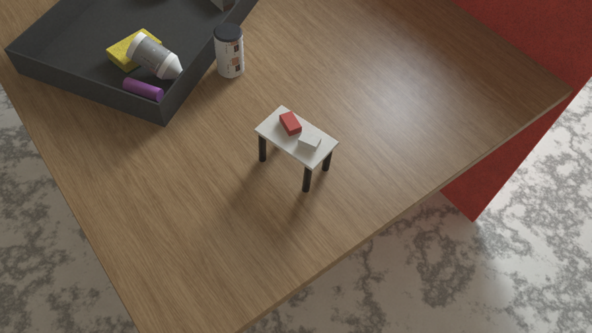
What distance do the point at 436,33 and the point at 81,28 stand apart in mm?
947

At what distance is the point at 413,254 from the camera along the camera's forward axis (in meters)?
1.701

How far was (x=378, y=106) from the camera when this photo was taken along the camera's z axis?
3.679ft

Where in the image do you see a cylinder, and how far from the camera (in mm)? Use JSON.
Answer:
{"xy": [143, 89], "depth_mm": 1068}

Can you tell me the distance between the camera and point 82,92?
3.500 ft

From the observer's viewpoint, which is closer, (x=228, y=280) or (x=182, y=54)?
(x=228, y=280)

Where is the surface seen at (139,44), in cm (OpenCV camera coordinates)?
(-35.6, -27.6, 105.6)

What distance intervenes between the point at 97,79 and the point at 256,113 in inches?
15.42

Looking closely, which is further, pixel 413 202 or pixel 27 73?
pixel 27 73

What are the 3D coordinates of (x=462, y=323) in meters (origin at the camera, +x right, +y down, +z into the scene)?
(0.560, 0.529, 1.570)

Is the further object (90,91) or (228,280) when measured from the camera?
(90,91)

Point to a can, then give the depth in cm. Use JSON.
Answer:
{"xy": [229, 49], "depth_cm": 106.4}

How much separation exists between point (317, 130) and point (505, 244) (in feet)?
3.777

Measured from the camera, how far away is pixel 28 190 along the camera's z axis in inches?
69.29

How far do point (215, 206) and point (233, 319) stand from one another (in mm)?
231

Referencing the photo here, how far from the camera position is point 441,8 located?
1345mm

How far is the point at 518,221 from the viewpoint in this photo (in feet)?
5.921

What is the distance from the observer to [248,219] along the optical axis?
3.058ft

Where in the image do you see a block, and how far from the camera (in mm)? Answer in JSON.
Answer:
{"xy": [290, 123], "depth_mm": 923}

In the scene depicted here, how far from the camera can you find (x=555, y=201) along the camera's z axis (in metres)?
1.864
